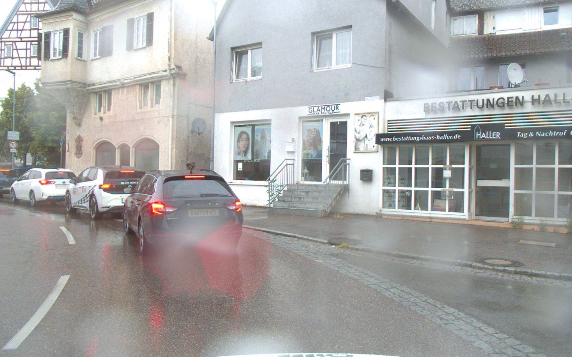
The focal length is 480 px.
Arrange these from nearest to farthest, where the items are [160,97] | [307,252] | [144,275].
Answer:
[144,275]
[307,252]
[160,97]

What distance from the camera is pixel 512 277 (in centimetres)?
734

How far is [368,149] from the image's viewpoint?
16.1m

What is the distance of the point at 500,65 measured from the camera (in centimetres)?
2318

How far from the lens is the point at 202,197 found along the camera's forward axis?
8159 millimetres

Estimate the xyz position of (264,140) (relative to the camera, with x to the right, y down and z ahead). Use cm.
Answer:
(-103, -132, 1882)

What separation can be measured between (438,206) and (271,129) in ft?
23.1

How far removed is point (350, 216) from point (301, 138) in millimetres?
3901

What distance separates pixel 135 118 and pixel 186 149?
349 cm

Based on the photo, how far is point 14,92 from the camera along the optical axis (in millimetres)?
41933

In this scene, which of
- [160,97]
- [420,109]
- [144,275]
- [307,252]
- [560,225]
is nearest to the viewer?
[144,275]

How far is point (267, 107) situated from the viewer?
60.8 feet

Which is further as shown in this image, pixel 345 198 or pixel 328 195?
pixel 345 198

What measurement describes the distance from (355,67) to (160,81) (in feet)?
33.8

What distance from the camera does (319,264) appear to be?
7.97 m

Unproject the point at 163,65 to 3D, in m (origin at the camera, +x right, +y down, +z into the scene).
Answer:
(-5.78, -4.78, 21.92)

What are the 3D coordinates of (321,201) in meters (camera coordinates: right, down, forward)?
(1.01, 0.82, 15.73)

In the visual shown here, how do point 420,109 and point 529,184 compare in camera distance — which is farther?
point 420,109

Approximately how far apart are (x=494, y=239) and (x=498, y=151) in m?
8.47

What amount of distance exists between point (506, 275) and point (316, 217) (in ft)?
25.7

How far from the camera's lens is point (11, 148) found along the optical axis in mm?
37528

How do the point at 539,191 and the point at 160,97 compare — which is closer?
the point at 539,191

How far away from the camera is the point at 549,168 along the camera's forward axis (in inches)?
526
